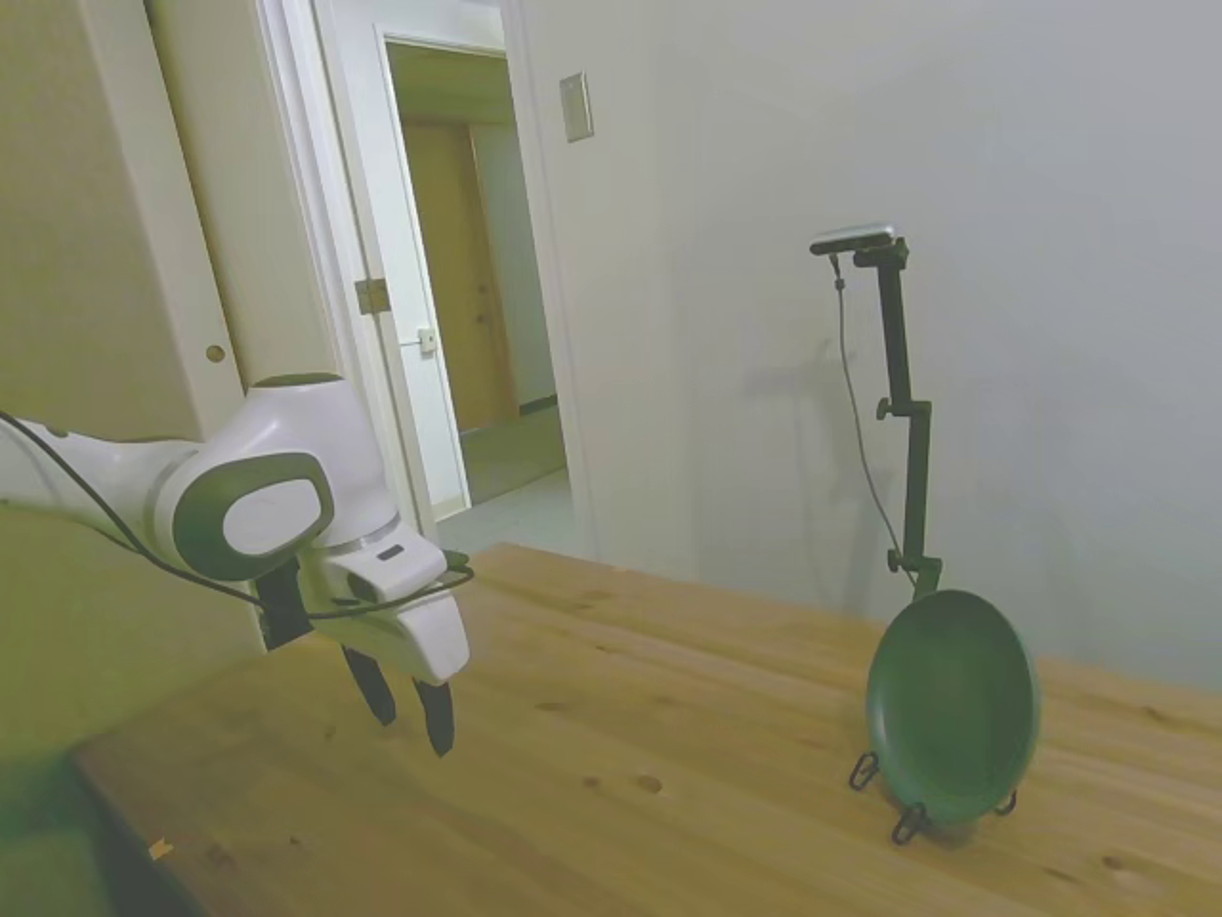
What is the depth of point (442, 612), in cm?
60.3
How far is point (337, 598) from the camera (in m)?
0.634
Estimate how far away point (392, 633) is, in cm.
62.2
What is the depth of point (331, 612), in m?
0.684
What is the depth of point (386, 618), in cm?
62.4
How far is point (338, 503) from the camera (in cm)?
57.7
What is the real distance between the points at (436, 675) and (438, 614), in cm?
5.0
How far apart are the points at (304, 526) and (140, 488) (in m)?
0.123
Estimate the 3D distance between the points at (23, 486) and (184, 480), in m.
0.108
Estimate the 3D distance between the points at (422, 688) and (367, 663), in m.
0.099
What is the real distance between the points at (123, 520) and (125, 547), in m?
0.041
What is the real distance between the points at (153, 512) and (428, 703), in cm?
26.8
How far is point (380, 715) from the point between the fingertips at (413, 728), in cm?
4.1
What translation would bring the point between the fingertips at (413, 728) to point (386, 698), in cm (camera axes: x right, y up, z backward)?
-3.2, 2.2, -2.1
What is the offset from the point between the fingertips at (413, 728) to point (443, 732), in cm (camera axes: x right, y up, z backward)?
3.7, 1.0, 3.6
